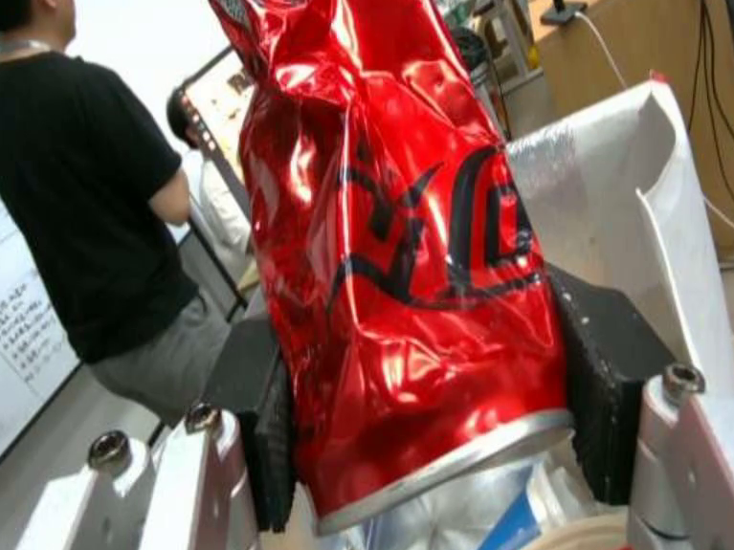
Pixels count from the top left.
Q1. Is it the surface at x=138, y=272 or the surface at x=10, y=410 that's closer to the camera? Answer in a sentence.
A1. Of the surface at x=138, y=272 and the surface at x=10, y=410, the shallower in depth is the surface at x=138, y=272.

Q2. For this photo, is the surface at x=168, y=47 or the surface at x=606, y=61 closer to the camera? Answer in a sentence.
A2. Checking the surface at x=168, y=47 against the surface at x=606, y=61, the one with less depth is the surface at x=606, y=61.

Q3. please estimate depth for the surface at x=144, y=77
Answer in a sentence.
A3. From the lens, the surface at x=144, y=77 is about 2.91 m away.

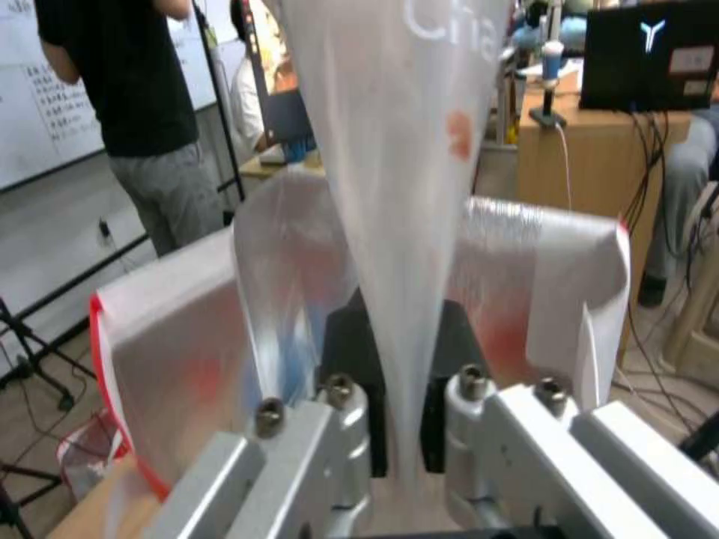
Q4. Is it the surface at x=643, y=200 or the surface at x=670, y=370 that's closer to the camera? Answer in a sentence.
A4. Of the surface at x=643, y=200 and the surface at x=670, y=370, the shallower in depth is the surface at x=643, y=200.

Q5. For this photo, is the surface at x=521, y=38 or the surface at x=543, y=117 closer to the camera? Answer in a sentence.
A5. Checking the surface at x=521, y=38 against the surface at x=543, y=117, the one with less depth is the surface at x=543, y=117.

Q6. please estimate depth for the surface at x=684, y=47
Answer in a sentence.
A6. From the lens, the surface at x=684, y=47 is about 1.07 m away.

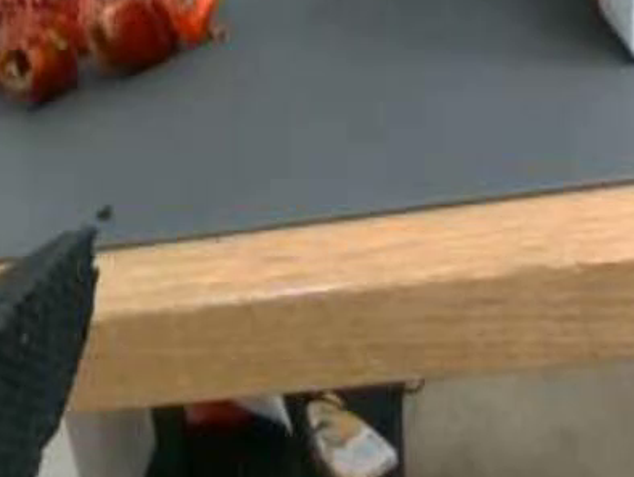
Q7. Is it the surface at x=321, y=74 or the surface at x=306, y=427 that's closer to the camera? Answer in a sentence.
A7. Of the surface at x=321, y=74 and the surface at x=306, y=427, the shallower in depth is the surface at x=321, y=74.

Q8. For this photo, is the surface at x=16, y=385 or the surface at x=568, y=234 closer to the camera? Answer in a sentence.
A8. Checking the surface at x=16, y=385 against the surface at x=568, y=234, the one with less depth is the surface at x=16, y=385.

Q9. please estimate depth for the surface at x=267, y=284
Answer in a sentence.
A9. From the lens, the surface at x=267, y=284 is about 0.20 m away.

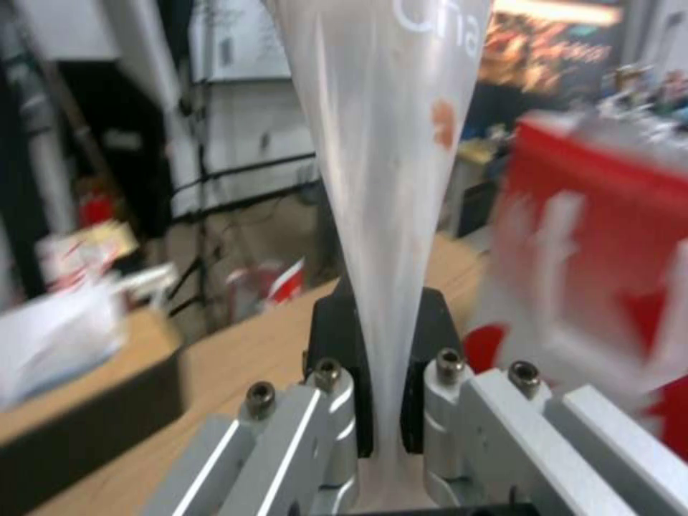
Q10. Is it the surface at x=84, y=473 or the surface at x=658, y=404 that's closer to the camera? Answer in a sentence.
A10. Of the surface at x=84, y=473 and the surface at x=658, y=404, the shallower in depth is the surface at x=658, y=404.

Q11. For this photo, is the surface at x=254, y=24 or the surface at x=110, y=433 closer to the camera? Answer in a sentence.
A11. Checking the surface at x=254, y=24 against the surface at x=110, y=433, the one with less depth is the surface at x=110, y=433.

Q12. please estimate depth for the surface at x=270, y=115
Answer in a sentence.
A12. From the lens, the surface at x=270, y=115 is about 2.84 m away.

